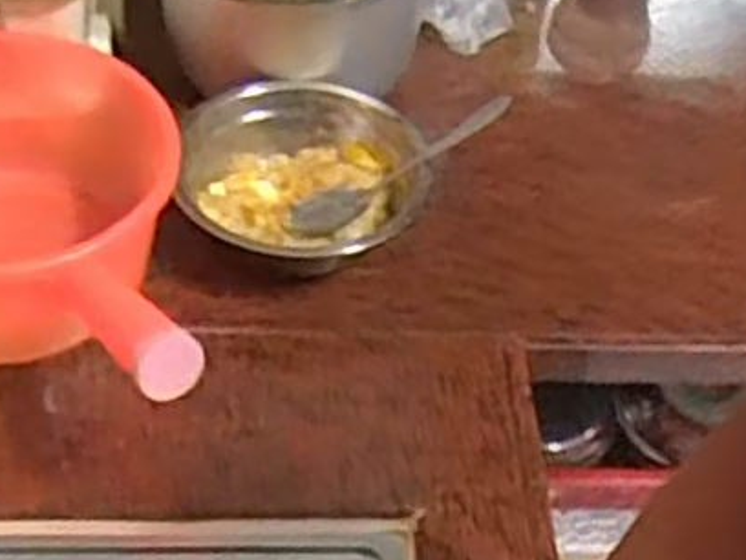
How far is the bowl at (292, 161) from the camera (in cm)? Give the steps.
Edge pixels: (179, 177), (433, 175)
Actual span: about 17.5 cm
Apparent span = sqrt((433 - 179)^2 + (177 - 175)^2) = 254 px
Focal length: about 1270 px
Depth = focal length * actual span / apparent span = 1270 * 17.5 / 254 = 87.5 cm
